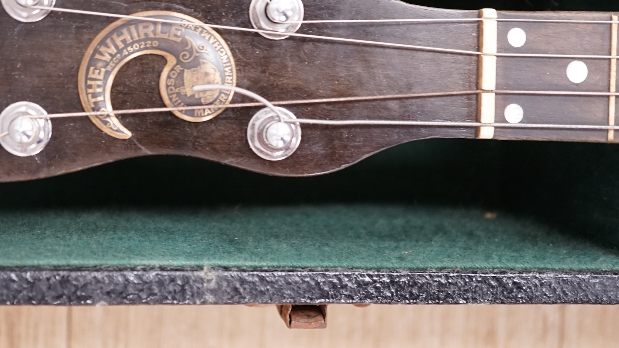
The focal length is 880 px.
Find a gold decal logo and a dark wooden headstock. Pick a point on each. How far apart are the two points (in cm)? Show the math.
Gold decal logo: pixel (176, 74), depth ≈ 22.0 cm
Dark wooden headstock: pixel (263, 67), depth ≈ 22.3 cm
Difference in the image plane ≈ 2.2 cm
Depth difference = 22.3 − 22.0 = 0.3 cm
Distance = √(difference in the image plane² + depth difference²) = √(2.2² + 0.3²) = 2.2 cm
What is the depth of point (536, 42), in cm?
22.7
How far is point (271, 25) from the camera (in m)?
0.22
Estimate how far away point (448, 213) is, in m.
0.28
